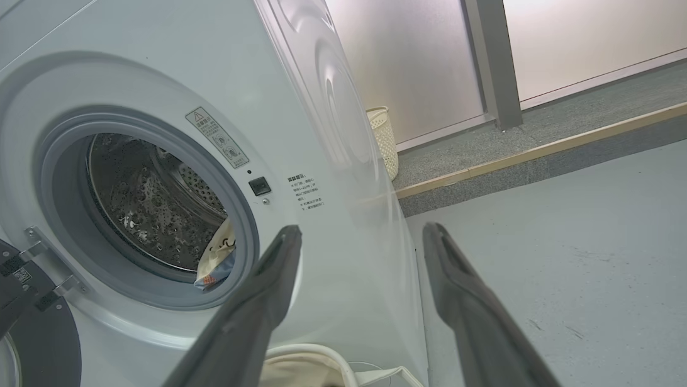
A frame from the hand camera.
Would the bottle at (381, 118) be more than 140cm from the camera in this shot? This image doesn't seem to have a bottle in it.
From the spot at pixel (611, 29), how far is the spot at pixel (573, 380)? Roughly is fine. 126cm.
Looking at this photo, would you say the spot at pixel (282, 377) is nearer to the camera than the spot at pixel (409, 19)? Yes.
